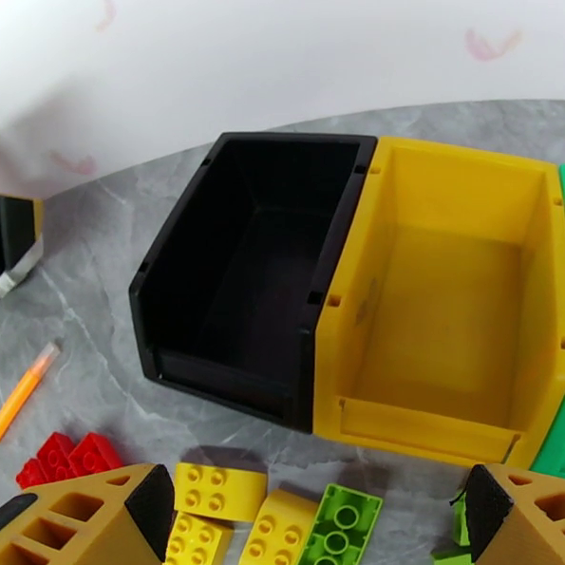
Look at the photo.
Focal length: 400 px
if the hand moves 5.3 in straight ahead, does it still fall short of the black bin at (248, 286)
Yes.
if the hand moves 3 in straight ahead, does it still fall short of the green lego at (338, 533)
No.
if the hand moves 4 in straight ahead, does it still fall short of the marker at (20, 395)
Yes.
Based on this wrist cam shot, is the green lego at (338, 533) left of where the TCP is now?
No.
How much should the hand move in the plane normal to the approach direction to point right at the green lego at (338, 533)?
Right by 0.4 in; down by 4.5 in.
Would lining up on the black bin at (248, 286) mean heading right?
No.
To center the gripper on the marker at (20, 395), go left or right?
Left.
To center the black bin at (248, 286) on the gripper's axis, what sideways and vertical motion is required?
Left by 2.0 in; down by 1.9 in.
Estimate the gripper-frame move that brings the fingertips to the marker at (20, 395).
Left by 10.8 in; down by 5.1 in; forward by 5.9 in.
